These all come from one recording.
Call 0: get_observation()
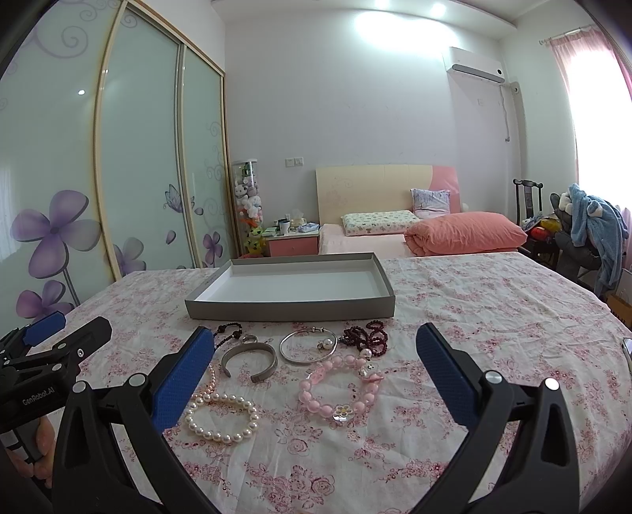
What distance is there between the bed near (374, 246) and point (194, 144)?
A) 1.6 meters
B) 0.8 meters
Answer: A) 1.6 meters
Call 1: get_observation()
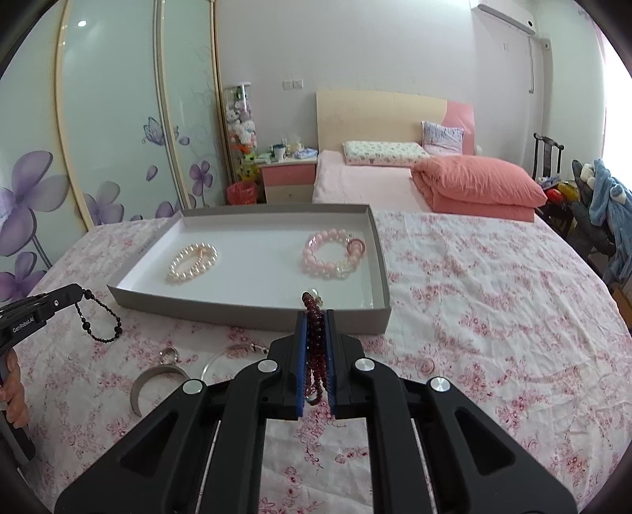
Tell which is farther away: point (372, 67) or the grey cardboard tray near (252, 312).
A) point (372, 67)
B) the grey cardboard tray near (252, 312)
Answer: A) point (372, 67)
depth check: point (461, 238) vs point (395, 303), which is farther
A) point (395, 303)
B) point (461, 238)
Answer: B) point (461, 238)
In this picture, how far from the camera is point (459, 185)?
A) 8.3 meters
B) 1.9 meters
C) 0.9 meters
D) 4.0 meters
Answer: C) 0.9 meters
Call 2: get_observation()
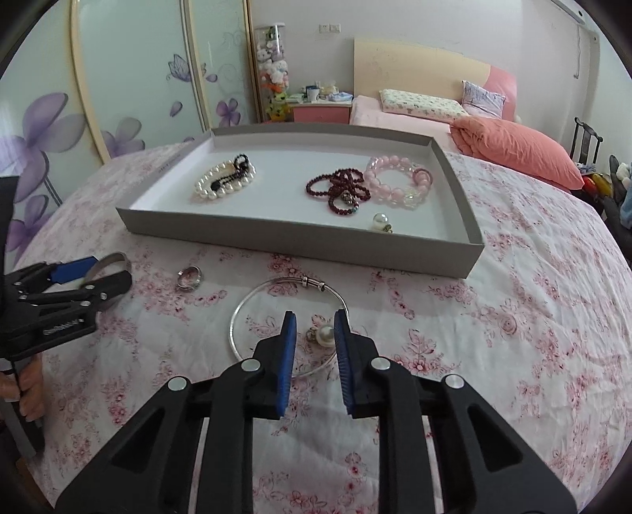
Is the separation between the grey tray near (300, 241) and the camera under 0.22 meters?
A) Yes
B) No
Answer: A) Yes
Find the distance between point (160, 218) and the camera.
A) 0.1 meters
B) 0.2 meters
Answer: B) 0.2 meters
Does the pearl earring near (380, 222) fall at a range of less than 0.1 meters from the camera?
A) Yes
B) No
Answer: B) No
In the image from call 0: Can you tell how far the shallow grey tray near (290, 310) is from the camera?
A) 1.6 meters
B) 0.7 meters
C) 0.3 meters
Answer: C) 0.3 meters
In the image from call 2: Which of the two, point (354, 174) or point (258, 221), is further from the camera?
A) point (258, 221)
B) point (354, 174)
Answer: B) point (354, 174)
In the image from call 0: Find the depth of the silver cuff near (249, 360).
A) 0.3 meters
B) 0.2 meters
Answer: A) 0.3 meters
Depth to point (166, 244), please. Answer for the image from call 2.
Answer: 0.2 meters.
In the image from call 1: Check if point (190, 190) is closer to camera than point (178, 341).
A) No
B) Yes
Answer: A) No
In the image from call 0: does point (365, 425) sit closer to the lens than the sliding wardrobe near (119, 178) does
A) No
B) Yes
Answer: B) Yes
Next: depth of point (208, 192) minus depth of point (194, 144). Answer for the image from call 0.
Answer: 0.3 meters.
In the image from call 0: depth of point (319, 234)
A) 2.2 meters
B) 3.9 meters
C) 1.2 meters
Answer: A) 2.2 meters
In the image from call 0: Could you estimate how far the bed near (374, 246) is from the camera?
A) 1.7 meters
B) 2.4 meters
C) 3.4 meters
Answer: A) 1.7 meters
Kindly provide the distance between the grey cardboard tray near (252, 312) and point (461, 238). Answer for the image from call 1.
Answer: 0.3 meters.
